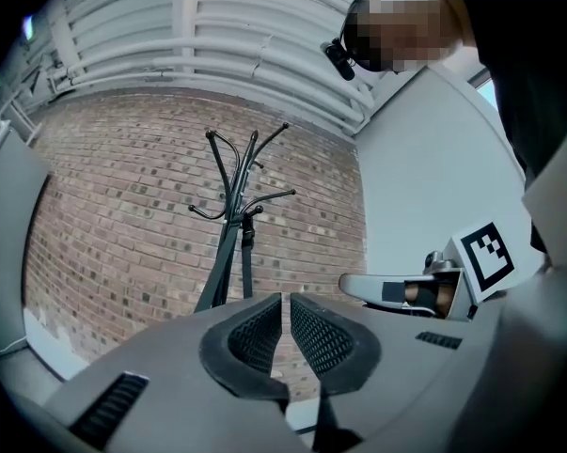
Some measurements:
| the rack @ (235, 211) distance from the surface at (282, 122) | 102.2cm |
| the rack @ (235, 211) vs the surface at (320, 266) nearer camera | the rack @ (235, 211) |
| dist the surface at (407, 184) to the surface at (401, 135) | 45.0cm |
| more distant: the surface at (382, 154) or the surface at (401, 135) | the surface at (382, 154) |
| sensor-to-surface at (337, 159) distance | 111.4cm |
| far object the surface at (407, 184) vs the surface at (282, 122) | the surface at (282, 122) |
